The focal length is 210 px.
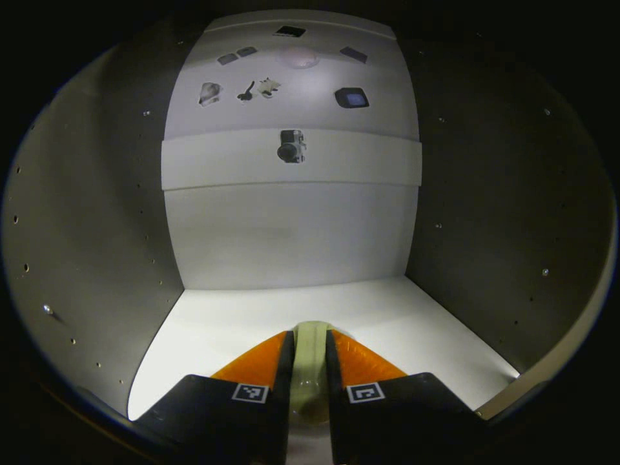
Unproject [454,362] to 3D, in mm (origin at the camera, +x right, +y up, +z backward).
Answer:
(143, -144, -125)

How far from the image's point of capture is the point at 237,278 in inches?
10.64

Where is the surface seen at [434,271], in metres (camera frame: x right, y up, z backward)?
(0.174, -0.061, -0.247)

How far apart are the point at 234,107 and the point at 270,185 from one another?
0.130m

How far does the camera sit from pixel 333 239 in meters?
0.273

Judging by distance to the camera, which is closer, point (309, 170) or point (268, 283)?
point (309, 170)

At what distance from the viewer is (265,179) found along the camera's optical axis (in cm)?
23.4

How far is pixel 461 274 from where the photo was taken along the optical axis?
195 mm

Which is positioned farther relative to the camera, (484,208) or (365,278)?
(365,278)

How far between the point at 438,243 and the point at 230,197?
0.908 ft

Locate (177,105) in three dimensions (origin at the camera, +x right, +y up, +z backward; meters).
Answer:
(-0.177, 0.196, -0.185)

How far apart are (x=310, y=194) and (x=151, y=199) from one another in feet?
0.643

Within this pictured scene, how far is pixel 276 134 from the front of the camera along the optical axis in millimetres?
219

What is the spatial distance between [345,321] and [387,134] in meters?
0.278

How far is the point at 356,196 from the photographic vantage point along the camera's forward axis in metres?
0.258

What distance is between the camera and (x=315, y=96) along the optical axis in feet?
0.701

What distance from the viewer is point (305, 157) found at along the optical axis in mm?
233

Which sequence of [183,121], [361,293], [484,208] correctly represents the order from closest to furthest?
1. [484,208]
2. [183,121]
3. [361,293]

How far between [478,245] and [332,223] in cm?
18.3

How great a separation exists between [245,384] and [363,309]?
8.16 inches

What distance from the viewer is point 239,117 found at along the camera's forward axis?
208mm

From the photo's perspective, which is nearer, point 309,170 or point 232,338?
point 232,338

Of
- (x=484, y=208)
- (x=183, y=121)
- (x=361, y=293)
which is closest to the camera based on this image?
(x=484, y=208)
